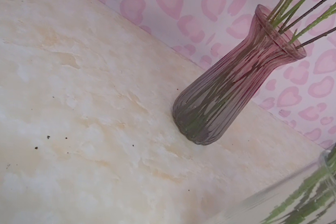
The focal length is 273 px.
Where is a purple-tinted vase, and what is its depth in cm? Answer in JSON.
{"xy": [232, 85], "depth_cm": 41.6}
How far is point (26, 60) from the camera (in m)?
0.362
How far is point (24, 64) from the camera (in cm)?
35.6
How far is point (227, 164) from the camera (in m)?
0.506
